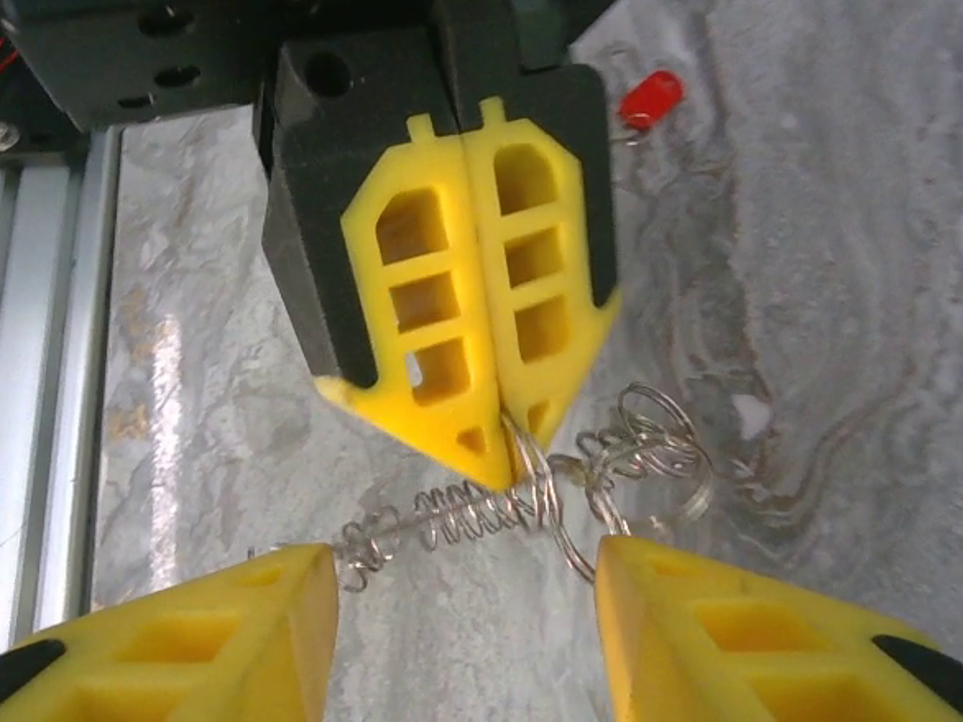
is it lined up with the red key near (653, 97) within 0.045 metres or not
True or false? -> false
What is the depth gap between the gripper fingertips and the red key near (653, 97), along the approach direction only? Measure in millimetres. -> 306 millimetres
